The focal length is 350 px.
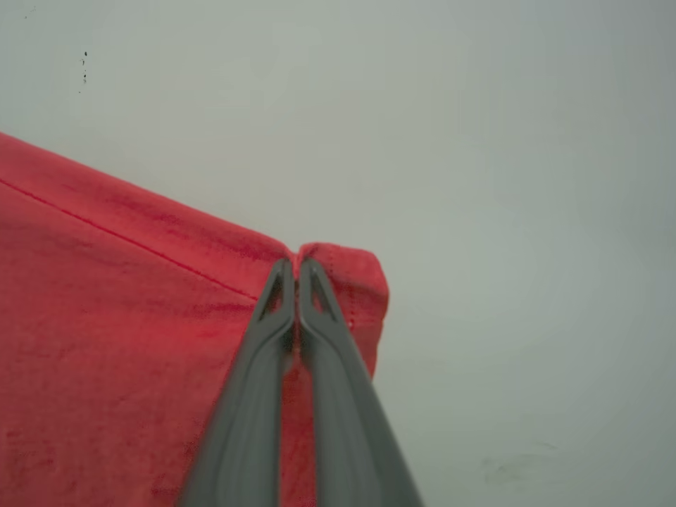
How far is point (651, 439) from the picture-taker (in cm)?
47.7

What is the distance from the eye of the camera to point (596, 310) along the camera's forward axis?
0.432m

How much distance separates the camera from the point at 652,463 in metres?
0.488

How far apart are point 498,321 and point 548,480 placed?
256 millimetres

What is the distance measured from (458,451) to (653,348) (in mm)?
267

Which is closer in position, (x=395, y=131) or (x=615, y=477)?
(x=395, y=131)

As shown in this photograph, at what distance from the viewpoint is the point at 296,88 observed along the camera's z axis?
337 millimetres

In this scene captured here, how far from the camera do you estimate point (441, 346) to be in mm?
449

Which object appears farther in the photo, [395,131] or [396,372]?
[396,372]

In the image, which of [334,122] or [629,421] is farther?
[629,421]

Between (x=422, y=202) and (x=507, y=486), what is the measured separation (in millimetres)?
431

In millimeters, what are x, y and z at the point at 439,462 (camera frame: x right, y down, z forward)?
(139, 288, 493)

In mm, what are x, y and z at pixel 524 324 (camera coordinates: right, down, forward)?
(220, 85, 439)

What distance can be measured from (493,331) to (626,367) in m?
0.168

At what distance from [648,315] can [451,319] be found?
0.222 m

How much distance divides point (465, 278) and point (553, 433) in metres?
0.252

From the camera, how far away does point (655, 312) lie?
42.9 centimetres

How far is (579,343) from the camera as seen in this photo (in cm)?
44.4

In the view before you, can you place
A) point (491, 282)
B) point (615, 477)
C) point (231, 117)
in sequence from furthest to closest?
point (615, 477) → point (491, 282) → point (231, 117)

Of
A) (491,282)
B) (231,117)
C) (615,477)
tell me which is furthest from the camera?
(615,477)

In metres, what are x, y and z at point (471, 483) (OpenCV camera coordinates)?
(0.186, 0.322, 0.501)

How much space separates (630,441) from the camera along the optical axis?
1.571ft

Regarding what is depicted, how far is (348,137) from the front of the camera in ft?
1.113
